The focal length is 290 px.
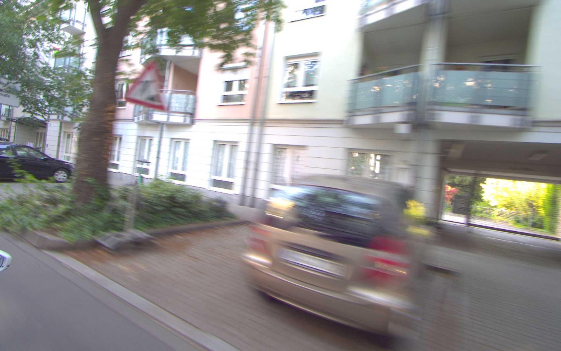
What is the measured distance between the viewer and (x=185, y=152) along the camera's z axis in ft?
43.4

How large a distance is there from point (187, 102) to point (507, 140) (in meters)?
11.3

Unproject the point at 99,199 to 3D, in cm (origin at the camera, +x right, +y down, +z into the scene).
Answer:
(-321, 27, 508)

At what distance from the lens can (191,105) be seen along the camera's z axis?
41.1ft

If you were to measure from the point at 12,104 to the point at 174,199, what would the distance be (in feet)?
35.7

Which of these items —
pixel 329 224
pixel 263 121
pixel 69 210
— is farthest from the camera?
pixel 263 121

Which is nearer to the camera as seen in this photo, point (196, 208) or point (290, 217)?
point (290, 217)

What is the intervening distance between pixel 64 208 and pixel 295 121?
6.90m

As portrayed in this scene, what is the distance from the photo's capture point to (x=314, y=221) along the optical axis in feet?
9.38

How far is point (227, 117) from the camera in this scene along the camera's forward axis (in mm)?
11633

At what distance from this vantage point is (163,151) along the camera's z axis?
13.7 metres

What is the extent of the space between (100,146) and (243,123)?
6.51 metres

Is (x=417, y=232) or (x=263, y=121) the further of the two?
(x=263, y=121)

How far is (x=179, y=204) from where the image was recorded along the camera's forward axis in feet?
22.4

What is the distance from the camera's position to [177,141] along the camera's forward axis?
44.5ft

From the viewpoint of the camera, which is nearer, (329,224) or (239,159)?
(329,224)

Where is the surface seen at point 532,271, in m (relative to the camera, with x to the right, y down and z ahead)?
(5.20, 1.75, 5.98)

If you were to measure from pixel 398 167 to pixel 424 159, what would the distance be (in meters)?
0.70

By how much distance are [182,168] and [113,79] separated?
8570 millimetres

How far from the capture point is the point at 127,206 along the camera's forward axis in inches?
216

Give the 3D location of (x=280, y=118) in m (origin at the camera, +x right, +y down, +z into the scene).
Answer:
(-0.07, -2.25, 10.31)

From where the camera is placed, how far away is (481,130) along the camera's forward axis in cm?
709

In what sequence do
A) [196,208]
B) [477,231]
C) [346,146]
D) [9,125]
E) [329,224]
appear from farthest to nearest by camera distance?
1. [9,125]
2. [477,231]
3. [346,146]
4. [196,208]
5. [329,224]
